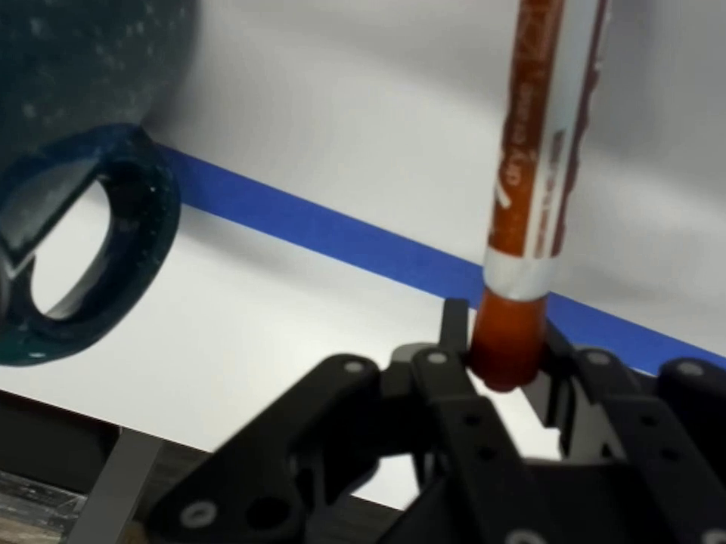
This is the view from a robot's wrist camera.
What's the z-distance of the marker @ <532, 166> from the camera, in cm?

I'd estimate 11.9 cm.

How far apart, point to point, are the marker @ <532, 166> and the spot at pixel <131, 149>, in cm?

9.9 cm or so.

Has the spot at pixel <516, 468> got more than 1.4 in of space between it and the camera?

yep

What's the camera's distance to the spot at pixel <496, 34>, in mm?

Close to 128 mm.

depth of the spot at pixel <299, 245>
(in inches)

Approximately 7.8 in.

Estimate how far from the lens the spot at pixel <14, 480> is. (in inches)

Maybe 112.2 in.

